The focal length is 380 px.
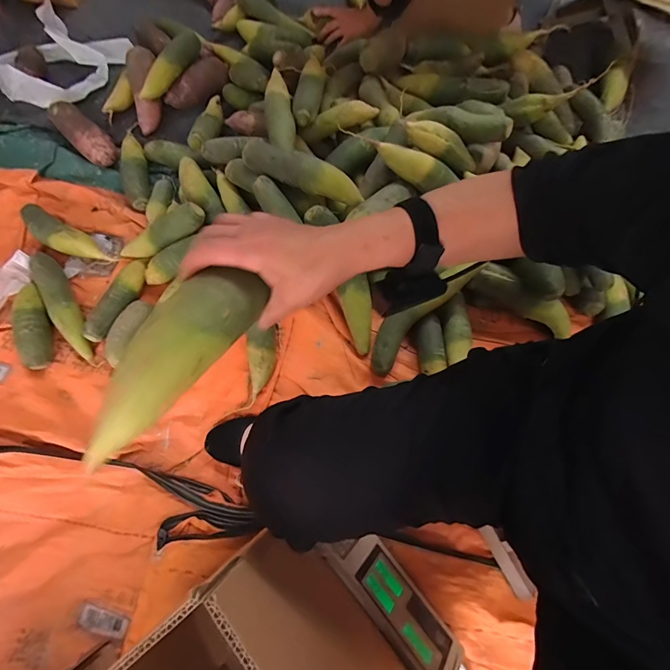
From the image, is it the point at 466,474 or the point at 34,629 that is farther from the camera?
the point at 34,629

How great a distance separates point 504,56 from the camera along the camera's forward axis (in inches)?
38.46

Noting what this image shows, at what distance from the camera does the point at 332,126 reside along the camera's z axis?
842mm

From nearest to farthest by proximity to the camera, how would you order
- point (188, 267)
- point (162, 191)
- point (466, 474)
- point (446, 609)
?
point (188, 267) → point (466, 474) → point (446, 609) → point (162, 191)

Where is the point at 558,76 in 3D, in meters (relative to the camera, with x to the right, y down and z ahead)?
(0.565, -0.654, 0.971)

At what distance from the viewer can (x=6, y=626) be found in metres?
0.632

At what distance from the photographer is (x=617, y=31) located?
102.4 cm

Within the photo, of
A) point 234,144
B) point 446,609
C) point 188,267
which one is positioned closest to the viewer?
point 188,267

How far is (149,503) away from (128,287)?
16.94 inches

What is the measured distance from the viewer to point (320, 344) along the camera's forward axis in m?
0.804

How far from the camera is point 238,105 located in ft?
3.256

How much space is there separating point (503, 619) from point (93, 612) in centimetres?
68.7

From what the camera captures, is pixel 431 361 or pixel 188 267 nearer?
pixel 188 267

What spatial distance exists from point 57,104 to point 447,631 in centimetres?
142.0

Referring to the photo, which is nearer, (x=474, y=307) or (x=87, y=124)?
(x=474, y=307)

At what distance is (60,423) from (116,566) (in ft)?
0.922

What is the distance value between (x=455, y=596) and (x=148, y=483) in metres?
0.571

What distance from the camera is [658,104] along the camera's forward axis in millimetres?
1021

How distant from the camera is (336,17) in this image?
105.7 centimetres

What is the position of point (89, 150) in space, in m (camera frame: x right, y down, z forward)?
(-0.582, -0.439, 0.912)

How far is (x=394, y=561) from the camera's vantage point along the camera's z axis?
0.648 metres

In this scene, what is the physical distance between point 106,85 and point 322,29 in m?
0.621

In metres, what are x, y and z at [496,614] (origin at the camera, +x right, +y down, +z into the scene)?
(0.266, 0.461, 0.634)
